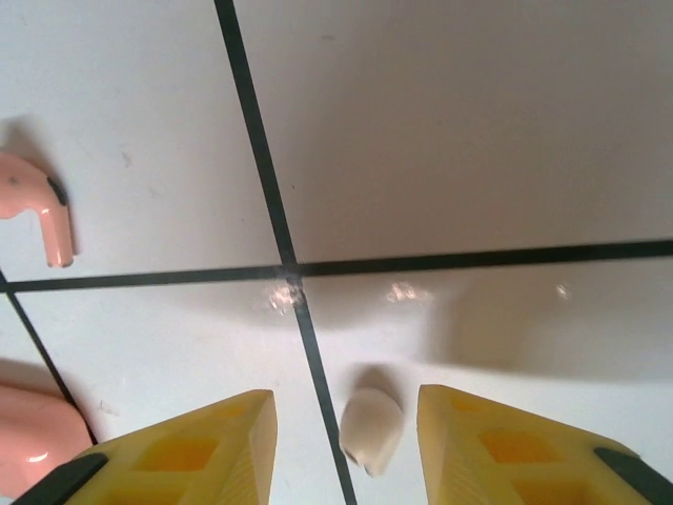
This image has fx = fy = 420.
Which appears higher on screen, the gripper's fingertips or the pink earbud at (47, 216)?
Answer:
the pink earbud at (47, 216)
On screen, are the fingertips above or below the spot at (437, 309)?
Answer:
below
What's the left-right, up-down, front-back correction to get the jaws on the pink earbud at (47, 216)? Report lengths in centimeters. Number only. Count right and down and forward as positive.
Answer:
-7.8, -3.4, 3.3
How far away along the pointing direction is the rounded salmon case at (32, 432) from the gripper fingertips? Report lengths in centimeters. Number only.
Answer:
2.7
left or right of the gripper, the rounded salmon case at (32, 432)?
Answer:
left
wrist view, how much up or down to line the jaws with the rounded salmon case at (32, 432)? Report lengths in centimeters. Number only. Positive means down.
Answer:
4.0
